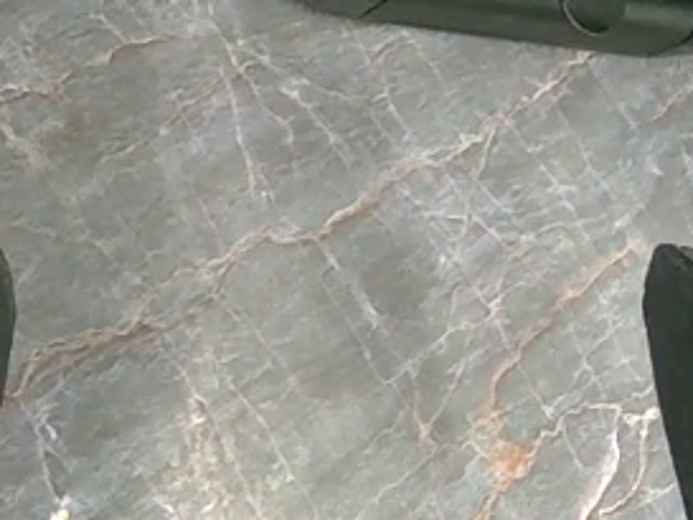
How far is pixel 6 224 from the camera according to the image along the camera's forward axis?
22.4 cm

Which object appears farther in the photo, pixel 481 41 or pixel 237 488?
pixel 481 41

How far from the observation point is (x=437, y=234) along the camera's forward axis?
0.268m

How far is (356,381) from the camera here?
254 millimetres

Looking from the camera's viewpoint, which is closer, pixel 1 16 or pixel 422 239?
pixel 1 16

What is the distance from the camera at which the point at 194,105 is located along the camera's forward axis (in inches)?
9.62

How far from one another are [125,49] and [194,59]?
16 millimetres

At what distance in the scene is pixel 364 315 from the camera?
10.11 inches

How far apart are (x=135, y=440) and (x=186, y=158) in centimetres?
6.1

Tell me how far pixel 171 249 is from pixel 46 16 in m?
0.057

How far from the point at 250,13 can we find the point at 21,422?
0.339 feet

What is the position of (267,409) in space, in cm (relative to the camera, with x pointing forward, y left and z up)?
(24.4, 1.7, -3.2)

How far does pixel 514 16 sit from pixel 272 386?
10.4 centimetres

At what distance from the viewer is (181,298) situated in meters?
0.239

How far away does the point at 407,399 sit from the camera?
25.9cm

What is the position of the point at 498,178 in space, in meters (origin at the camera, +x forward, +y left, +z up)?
(0.277, -0.038, 0.021)

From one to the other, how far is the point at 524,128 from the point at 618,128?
3.1 centimetres

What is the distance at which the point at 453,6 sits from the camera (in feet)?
0.827

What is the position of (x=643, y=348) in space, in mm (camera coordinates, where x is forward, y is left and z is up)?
(291, -77, -23)

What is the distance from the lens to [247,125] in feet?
0.817
